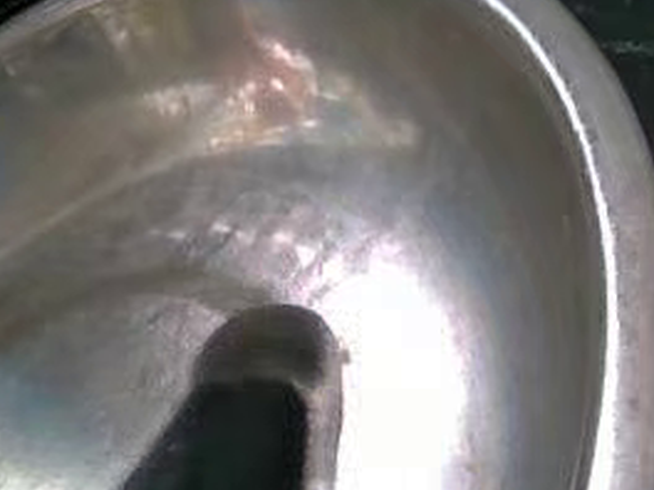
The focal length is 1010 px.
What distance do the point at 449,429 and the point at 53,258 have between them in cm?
10.0

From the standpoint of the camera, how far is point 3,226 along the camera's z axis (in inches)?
7.73

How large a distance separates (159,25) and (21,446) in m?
0.075

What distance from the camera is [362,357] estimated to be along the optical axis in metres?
0.133

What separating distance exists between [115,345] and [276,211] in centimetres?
3.6

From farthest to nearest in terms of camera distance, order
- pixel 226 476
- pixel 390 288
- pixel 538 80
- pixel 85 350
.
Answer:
pixel 85 350 → pixel 390 288 → pixel 538 80 → pixel 226 476

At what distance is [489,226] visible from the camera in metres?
0.126

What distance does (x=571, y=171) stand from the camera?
9.9 centimetres

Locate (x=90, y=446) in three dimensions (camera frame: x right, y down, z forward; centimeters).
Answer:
(-3.8, 3.2, 15.4)

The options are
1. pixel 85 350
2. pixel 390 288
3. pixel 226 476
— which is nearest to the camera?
pixel 226 476

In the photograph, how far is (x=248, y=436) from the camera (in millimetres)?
79

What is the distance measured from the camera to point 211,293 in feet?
0.522

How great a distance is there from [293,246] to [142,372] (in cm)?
3.2

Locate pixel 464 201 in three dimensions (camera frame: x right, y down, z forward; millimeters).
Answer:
(18, -6, 132)

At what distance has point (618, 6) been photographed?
0.522ft

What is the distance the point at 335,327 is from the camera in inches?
5.49

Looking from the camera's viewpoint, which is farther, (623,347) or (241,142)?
(241,142)

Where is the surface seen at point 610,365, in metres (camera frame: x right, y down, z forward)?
(0.021, 0.009, 0.072)

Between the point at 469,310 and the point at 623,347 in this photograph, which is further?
the point at 469,310

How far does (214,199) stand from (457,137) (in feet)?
0.174

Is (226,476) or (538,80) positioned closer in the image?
(226,476)

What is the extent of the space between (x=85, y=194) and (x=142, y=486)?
0.412 ft

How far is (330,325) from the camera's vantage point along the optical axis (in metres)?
0.140
